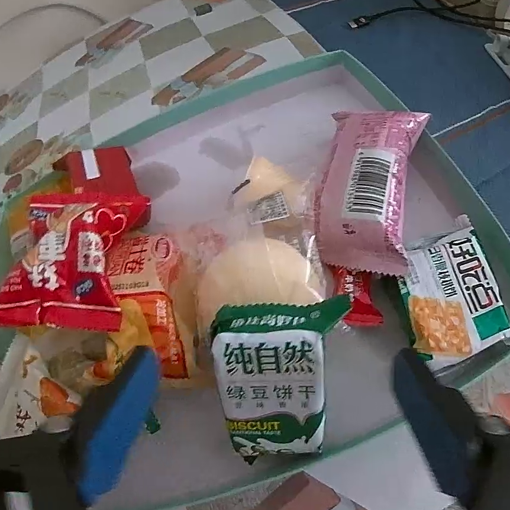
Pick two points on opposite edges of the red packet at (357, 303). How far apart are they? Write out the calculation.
Actual size: about 2.9 cm
Opposite edges: (348, 270), (364, 326)
Size in pixels = sqrt((364 - 348)^2 + (326 - 270)^2) = 58 px
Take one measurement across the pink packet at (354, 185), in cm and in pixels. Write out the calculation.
Actual size: about 4.2 cm
Opposite edges: (322, 181), (403, 193)
Size in pixels = sqrt((403 - 322)^2 + (193 - 181)^2) = 82 px
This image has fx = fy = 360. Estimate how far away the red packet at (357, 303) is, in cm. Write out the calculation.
Depth = focal length * actual size / size in pixels = 360 * 2.9 / 58 = 18.0 cm
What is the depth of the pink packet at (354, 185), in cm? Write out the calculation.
Depth = focal length * actual size / size in pixels = 360 * 4.2 / 82 = 18.4 cm
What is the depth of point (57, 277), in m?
0.14
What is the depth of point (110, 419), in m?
0.07
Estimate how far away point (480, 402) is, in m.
0.16
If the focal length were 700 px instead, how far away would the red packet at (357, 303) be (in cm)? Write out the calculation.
Depth = focal length * actual size / size in pixels = 700 * 2.9 / 58 = 35.0 cm
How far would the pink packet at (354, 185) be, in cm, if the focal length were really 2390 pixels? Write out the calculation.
Depth = focal length * actual size / size in pixels = 2390 * 4.2 / 82 = 122.4 cm
